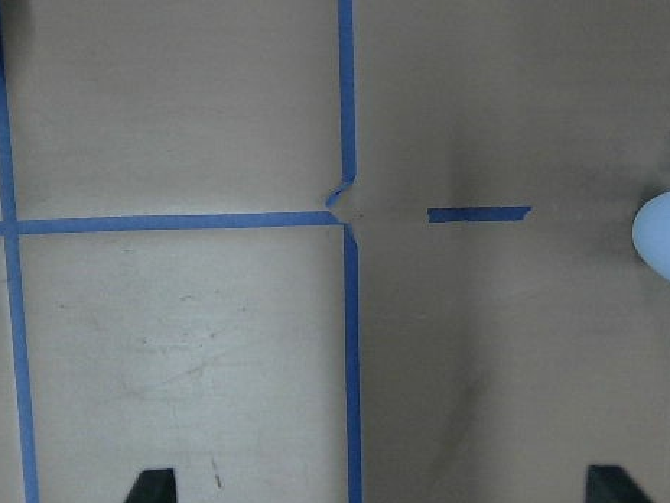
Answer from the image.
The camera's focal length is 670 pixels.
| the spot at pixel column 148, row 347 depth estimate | 48.6 cm |
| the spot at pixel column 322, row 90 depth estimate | 46.1 cm |
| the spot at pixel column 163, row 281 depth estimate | 47.9 cm |
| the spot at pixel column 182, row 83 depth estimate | 45.8 cm |
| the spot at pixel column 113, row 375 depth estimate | 48.9 cm |
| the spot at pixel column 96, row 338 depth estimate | 48.4 cm |
